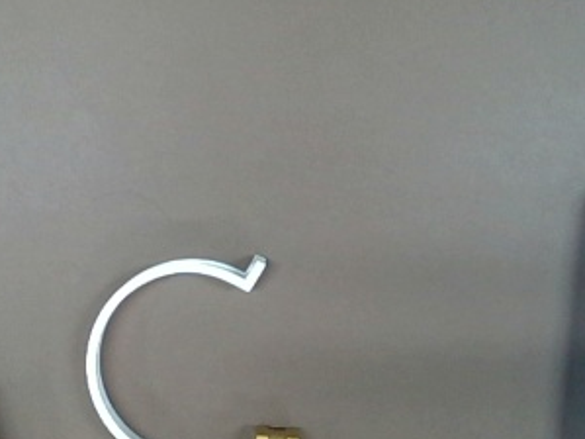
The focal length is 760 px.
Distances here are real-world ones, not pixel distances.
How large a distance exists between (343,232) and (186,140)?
0.471ft

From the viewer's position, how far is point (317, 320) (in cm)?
61.2

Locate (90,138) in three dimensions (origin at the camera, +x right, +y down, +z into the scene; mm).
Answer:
(-159, -64, 587)

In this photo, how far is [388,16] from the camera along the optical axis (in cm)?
61.1

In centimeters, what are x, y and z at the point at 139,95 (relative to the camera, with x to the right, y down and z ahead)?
(-12.1, -9.8, 59.0)

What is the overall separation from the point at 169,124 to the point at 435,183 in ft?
0.704

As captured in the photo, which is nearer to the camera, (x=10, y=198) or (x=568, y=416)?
(x=10, y=198)

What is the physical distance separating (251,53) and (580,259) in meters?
0.307

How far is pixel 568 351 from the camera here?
0.638 metres

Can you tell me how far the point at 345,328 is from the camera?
0.615 meters

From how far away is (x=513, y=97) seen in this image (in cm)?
62.5

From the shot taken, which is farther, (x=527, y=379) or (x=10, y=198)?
(x=527, y=379)

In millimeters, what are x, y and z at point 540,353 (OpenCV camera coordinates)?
(196, 108, 635)

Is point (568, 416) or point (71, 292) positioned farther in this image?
point (568, 416)

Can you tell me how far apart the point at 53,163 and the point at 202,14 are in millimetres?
165

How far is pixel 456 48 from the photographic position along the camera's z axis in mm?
619

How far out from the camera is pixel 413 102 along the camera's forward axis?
2.020 feet

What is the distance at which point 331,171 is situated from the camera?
61.0 centimetres

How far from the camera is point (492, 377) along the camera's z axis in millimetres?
631

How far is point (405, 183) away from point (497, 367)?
0.541ft

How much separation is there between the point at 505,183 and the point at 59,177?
1.156 feet
